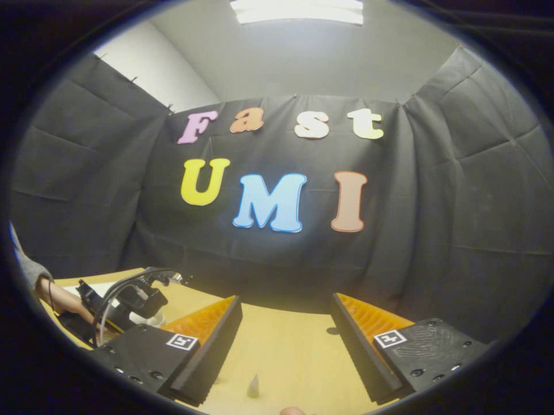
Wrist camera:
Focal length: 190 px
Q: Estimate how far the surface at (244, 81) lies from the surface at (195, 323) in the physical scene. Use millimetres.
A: 3028
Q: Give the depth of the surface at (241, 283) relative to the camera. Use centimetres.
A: 75.1
